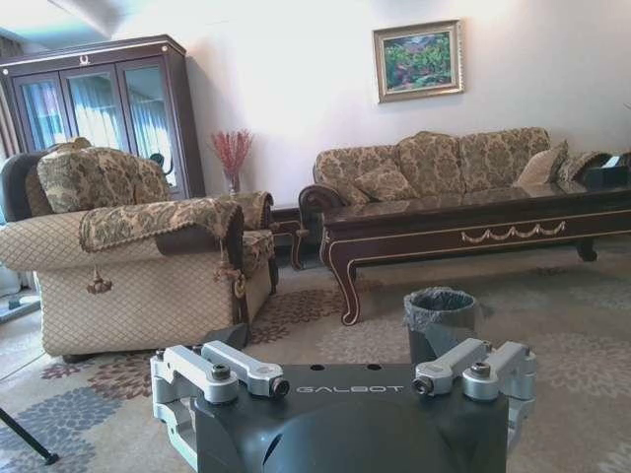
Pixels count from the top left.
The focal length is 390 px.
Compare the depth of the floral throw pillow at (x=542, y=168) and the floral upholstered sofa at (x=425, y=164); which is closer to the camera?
the floral throw pillow
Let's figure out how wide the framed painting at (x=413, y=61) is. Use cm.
78.4 cm
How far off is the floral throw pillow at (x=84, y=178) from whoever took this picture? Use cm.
164.3 cm
